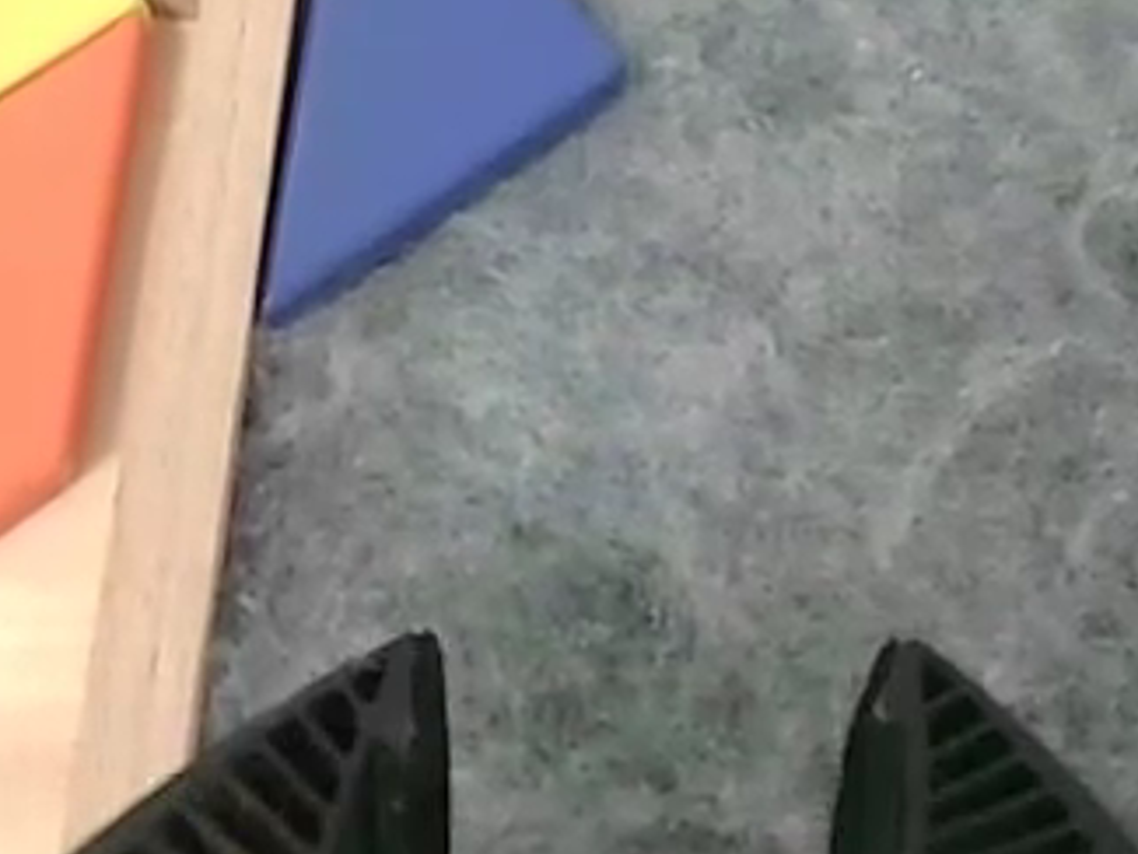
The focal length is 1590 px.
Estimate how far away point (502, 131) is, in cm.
16.9
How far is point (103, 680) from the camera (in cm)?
15.2
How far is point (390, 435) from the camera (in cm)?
16.8
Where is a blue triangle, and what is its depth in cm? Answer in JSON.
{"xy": [414, 36], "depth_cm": 17.1}
